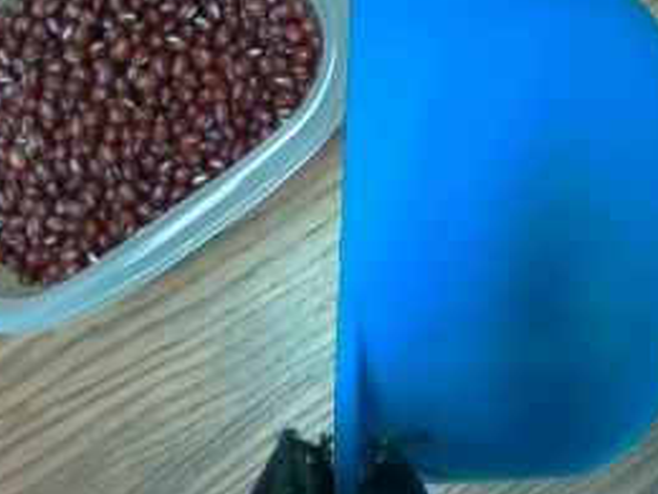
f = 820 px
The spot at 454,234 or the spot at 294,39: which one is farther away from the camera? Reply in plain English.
When the spot at 454,234 and the spot at 294,39 are compared by camera distance, the farther is the spot at 294,39.
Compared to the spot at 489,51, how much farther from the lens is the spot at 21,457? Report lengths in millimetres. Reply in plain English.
Subtracting the depth of the spot at 489,51 from that of the spot at 21,457 gives 227 millimeters.
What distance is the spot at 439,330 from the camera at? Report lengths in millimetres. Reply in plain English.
The spot at 439,330 is at a depth of 95 millimeters.
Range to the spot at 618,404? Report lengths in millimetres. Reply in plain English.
In camera coordinates, the spot at 618,404 has a depth of 101 millimeters.
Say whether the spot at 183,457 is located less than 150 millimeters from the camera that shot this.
nope
